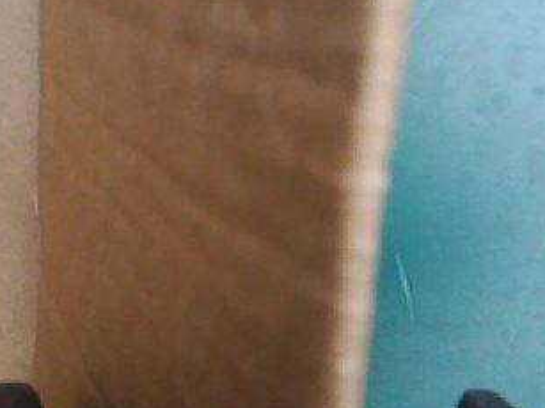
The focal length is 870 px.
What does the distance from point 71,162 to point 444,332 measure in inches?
3.10

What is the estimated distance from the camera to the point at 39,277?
0.531 feet

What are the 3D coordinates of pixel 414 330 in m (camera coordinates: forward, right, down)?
(0.169, 0.027, 0.024)

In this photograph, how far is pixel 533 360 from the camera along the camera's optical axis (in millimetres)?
169

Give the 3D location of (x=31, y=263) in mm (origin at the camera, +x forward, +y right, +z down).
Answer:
(166, -46, 11)

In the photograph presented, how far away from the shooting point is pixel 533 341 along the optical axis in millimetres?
168

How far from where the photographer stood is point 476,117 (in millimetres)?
159

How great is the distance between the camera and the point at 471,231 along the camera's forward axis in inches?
6.45

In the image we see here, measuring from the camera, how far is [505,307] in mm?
167

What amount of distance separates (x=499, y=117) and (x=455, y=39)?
1.6 cm

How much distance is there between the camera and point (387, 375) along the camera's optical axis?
0.171 meters

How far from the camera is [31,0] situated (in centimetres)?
15.5

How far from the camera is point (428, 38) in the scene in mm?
156

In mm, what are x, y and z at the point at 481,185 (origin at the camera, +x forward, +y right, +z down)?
(162, 38, -3)
